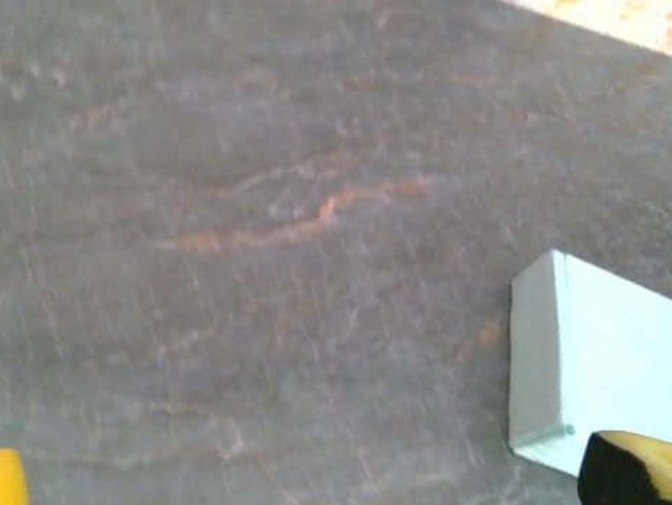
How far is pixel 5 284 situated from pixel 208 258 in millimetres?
91

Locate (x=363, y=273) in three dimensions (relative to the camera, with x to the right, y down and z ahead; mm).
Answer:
(14, 11, 309)

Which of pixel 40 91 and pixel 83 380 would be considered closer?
pixel 83 380

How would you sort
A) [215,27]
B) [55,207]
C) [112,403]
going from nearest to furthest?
[112,403] < [55,207] < [215,27]

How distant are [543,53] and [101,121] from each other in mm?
391

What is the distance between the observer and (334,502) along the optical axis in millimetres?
240

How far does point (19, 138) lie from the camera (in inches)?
10.57

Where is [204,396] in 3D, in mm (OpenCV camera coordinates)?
(-57, 62, 240)

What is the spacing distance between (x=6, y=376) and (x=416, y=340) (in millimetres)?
193

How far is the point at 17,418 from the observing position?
0.208 metres

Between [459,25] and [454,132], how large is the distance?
5.27 inches

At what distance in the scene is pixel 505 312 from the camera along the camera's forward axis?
1.099 feet

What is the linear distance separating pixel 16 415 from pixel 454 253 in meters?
0.245

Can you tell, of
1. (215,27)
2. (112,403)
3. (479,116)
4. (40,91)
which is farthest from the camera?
(479,116)

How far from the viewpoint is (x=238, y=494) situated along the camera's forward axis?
22.6cm

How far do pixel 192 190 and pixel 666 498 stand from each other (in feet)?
0.837

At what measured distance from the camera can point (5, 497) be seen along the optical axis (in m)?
0.086

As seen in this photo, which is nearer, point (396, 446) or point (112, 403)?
point (112, 403)

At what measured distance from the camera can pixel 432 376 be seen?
292 mm

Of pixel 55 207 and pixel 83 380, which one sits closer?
pixel 83 380

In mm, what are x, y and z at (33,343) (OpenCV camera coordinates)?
(-125, 38, 224)

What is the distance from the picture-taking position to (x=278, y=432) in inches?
9.67

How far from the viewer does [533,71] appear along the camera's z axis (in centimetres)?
48.8
